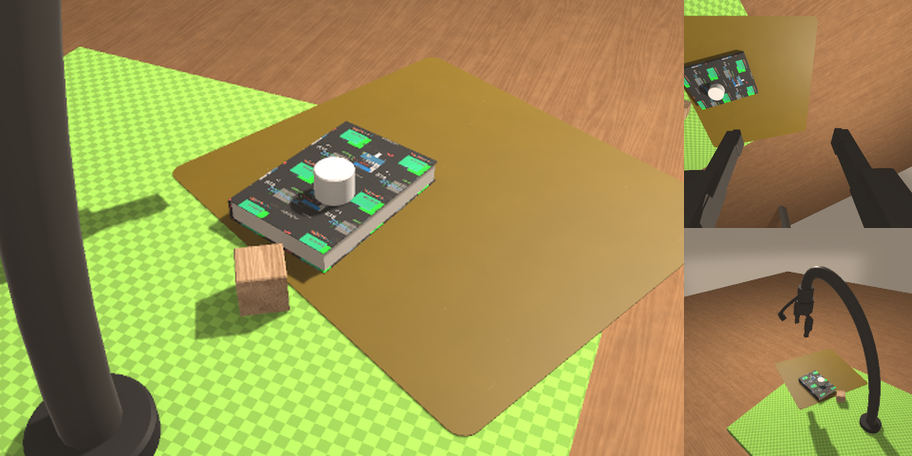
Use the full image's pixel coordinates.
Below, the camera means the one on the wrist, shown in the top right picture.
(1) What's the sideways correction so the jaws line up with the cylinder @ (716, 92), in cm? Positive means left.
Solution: 18.3
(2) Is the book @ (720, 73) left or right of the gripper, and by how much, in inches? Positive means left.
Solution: 6.9
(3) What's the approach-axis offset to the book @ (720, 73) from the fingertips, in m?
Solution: 0.243
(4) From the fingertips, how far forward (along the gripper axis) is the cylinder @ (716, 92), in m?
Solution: 0.211
